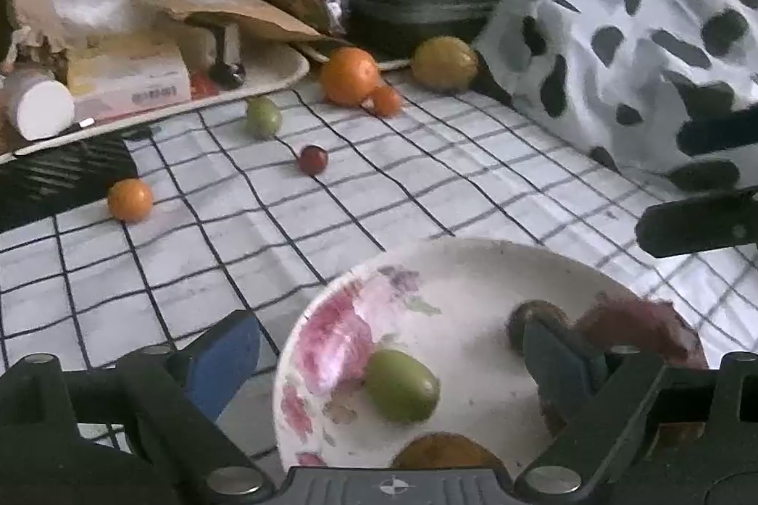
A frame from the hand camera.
Give me the width of the green oval fruit @ (402, 390), please.

Around 0.034 meters.

Report the point-to-point distance between the green oval fruit @ (402, 390) and the floral plate @ (438, 301).

Around 0.074 meters.

How far is the cluttered tray @ (273, 66) from the brown fruit @ (434, 451)?

Around 0.429 meters.

